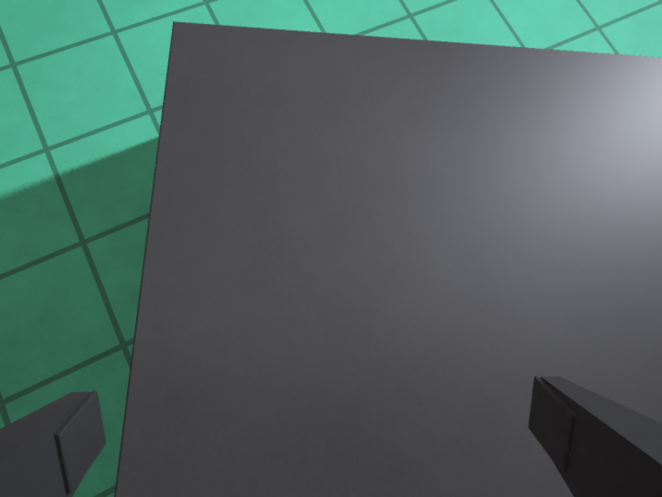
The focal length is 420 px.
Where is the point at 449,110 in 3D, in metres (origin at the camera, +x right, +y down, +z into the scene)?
(0.044, -0.051, 0.157)

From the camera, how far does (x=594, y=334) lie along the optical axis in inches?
5.50

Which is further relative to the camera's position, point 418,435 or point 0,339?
point 0,339

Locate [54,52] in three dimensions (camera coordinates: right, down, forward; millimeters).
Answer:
(-145, -103, 222)

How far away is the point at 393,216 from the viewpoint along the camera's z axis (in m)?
0.14

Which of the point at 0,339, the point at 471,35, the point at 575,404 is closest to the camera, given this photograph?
the point at 575,404

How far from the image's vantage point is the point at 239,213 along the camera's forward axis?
139 mm

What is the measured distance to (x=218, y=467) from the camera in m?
0.12

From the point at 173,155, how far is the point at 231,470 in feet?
0.33

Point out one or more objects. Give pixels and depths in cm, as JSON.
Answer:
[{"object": "box", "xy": [388, 263], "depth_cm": 14.0}]

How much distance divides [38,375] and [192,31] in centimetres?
15.7

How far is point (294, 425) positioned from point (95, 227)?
0.14 m

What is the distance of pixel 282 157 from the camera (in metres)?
0.15

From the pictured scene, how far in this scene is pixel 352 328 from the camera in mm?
133

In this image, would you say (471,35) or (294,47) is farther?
(471,35)

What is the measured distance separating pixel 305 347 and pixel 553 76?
0.14 m

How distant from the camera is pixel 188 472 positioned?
119 millimetres

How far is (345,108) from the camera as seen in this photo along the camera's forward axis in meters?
0.15
